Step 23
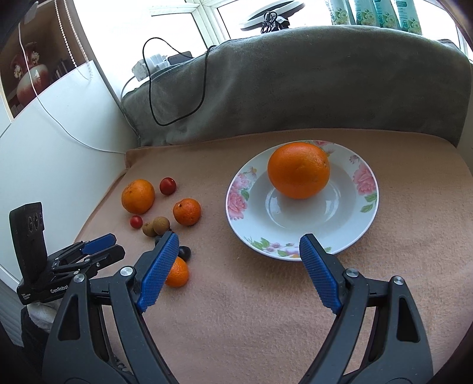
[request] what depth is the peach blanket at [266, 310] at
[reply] 5.4 inches
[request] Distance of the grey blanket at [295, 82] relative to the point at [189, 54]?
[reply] 11.9 inches
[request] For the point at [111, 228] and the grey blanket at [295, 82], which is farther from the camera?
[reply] the point at [111, 228]
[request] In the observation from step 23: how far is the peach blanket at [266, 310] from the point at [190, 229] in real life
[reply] 5.9 inches
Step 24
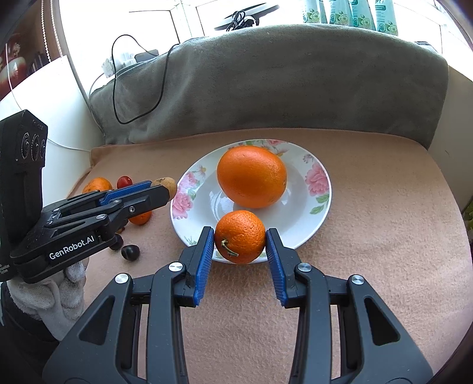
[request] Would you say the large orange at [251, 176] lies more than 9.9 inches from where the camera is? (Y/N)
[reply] N
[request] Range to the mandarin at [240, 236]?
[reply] 4.1 inches
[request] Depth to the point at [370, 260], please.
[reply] 5.0 inches
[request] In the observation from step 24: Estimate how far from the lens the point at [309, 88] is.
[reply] 8.8 inches
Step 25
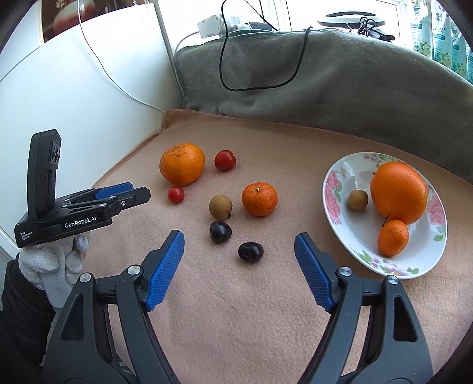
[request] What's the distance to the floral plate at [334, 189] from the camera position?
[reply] 7.2 inches
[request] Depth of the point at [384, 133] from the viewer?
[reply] 8.5 inches
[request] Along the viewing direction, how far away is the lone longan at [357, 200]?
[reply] 6.6 inches
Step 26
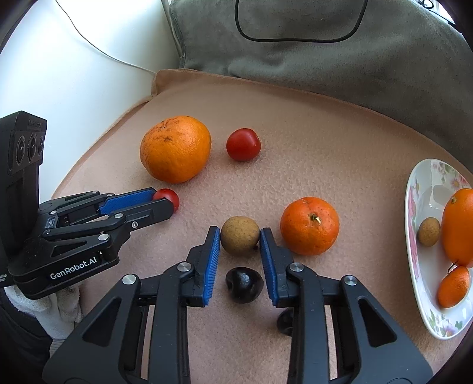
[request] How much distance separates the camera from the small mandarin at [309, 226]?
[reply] 4.0 inches
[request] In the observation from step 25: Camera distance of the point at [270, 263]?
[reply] 6.5 inches
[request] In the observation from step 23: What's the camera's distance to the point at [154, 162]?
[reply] 17.6 inches
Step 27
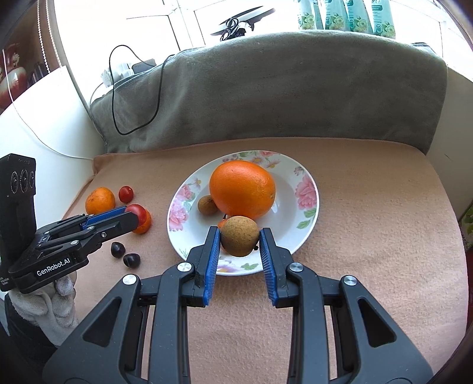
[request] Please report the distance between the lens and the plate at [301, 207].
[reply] 7.2 inches
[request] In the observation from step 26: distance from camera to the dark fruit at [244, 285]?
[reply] 3.8 inches
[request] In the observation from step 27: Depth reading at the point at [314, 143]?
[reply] 10.6 inches
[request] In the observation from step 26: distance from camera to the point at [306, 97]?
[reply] 8.5 inches
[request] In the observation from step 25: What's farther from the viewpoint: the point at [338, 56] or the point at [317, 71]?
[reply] the point at [317, 71]
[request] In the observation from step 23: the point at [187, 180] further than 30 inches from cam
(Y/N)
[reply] N
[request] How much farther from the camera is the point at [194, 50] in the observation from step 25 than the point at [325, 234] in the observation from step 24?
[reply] 6.6 inches
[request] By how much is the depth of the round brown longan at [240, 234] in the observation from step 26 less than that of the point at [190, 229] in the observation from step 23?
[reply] 5.3 inches
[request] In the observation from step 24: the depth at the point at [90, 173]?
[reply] 15.9 inches
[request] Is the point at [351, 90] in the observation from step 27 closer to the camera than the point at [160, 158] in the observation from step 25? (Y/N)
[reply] Y
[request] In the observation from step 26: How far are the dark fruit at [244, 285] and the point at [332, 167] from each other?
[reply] 5.0 inches
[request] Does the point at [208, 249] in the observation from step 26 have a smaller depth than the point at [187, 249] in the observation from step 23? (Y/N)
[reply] Y
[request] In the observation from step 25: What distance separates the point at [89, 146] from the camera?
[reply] 11.6 inches
